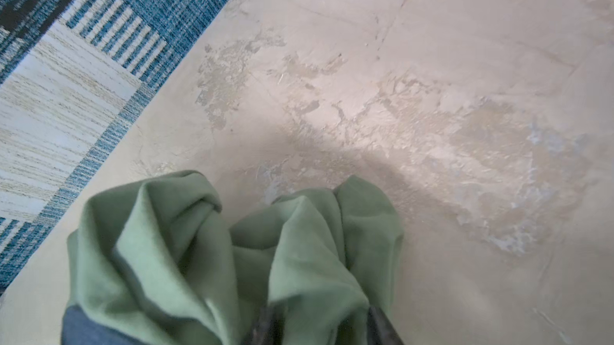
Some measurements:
**Question:** My hand camera: how far up or down to the green cloth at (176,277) from my aim, in centimeters? Use signs: + is up.
**Answer:** 1.3

**Question:** How far must I push the gripper forward so the fingertips line up with the green cloth, in centimeters?
**Answer:** 0.9

**Question:** How far does the green cloth sit to either side of the jaws, in centimeters? Count right as positive.
**Answer:** -5.2

